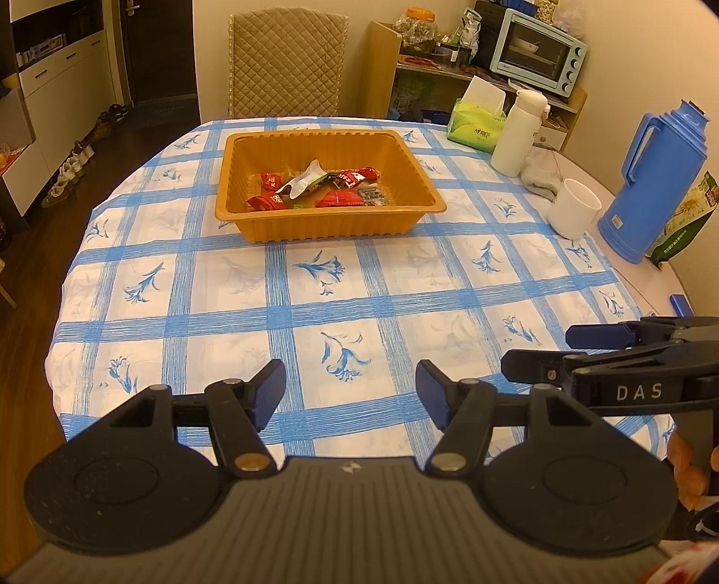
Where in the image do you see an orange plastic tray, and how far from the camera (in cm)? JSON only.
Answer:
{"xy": [333, 225], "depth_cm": 40.1}

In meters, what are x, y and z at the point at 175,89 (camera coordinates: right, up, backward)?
(-1.614, 1.788, -2.369)

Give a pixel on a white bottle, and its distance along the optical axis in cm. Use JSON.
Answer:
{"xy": [517, 130], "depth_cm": 54.3}

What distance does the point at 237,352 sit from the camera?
31.6 centimetres

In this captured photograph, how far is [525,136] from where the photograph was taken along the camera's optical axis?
1.776 ft

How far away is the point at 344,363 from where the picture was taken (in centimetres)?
32.5

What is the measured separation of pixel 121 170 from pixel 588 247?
240.0cm

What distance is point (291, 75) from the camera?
1.066 metres

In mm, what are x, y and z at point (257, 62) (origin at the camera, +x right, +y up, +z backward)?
(-343, 811, -995)

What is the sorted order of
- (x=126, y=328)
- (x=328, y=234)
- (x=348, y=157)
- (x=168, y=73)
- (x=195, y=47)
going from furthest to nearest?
(x=168, y=73) → (x=195, y=47) → (x=348, y=157) → (x=328, y=234) → (x=126, y=328)

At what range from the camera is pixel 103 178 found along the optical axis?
1.670m

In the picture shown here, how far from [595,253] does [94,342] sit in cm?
78.4

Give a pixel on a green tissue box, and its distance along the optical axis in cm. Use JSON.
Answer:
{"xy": [477, 126], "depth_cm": 63.1}

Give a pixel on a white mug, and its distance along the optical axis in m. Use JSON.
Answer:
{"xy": [575, 214], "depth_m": 0.465}

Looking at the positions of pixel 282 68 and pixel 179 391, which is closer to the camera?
pixel 179 391

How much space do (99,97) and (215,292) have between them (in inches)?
115.07

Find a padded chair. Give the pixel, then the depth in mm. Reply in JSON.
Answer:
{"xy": [288, 63], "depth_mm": 1029}

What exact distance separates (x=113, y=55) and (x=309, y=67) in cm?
235.3

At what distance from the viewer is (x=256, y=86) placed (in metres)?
1.062

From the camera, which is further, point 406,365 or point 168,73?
point 168,73

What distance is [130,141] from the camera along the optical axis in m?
1.971

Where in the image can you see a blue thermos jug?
(652,180)

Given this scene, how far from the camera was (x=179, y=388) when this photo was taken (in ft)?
0.925
